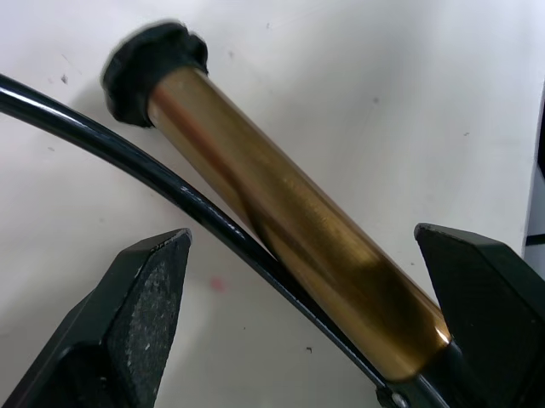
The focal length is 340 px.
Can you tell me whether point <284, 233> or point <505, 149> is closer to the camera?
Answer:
point <284, 233>
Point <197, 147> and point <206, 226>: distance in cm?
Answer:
2.8 centimeters
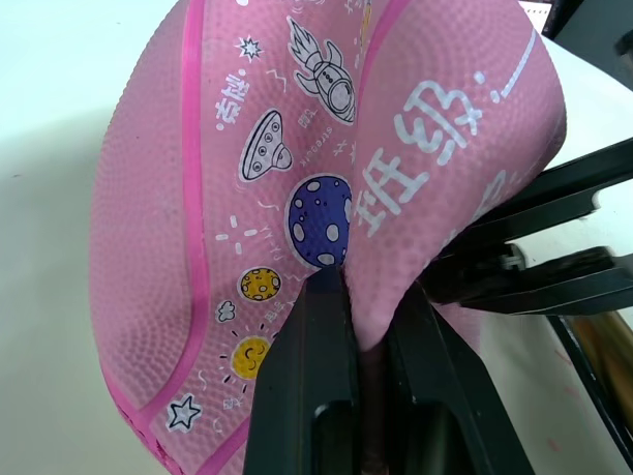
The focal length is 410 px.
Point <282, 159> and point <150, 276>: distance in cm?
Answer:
4.4 centimeters
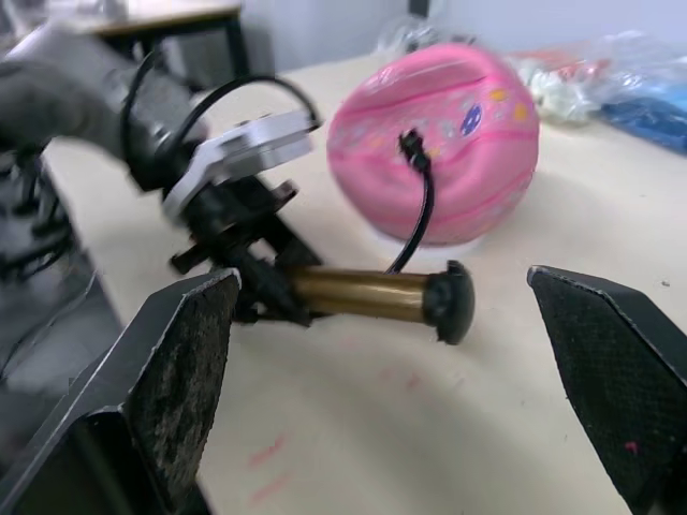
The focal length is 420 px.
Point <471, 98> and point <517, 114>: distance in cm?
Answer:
4.2 centimeters
